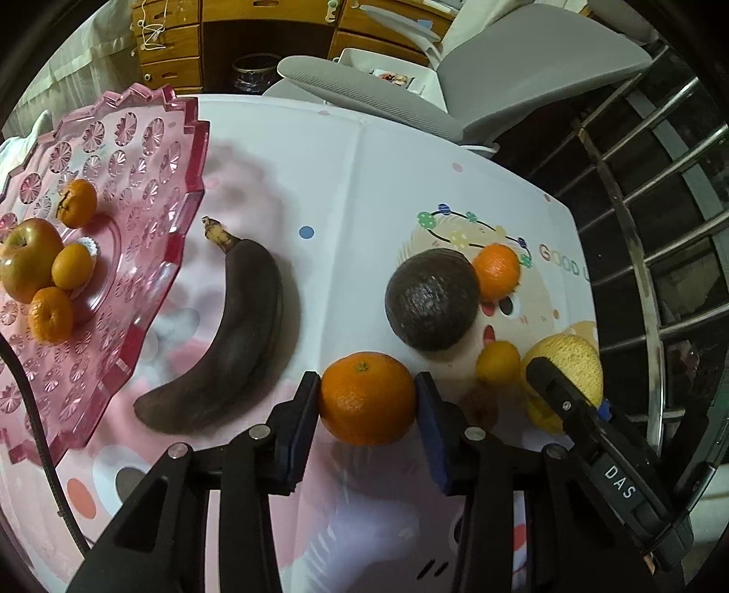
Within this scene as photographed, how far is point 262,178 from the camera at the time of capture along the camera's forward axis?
19.4 centimetres

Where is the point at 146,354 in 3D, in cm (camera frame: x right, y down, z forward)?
(-14.0, 2.9, 13.9)

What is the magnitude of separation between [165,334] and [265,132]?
0.191m

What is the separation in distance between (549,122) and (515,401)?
698 millimetres

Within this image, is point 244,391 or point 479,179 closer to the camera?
point 244,391

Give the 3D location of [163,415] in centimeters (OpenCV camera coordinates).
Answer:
(-10.9, 5.8, 11.7)

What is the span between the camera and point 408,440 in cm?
17.0

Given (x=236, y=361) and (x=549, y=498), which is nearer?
(x=549, y=498)

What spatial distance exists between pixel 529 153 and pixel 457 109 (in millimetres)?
309

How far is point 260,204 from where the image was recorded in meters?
0.188

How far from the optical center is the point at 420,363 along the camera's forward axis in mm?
186

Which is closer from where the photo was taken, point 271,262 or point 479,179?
point 271,262

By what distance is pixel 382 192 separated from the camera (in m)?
0.219

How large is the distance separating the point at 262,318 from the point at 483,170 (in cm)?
28.1

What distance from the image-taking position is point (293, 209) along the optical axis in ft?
0.635

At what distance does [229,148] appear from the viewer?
0.195m

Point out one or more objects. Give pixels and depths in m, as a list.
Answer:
- curved blackened banana [227, 338]: 0.134 m
- faceted pink plate [150, 151]: 0.137 m
- pebbly dark avocado [431, 299]: 0.146 m

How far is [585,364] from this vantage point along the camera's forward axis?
130mm
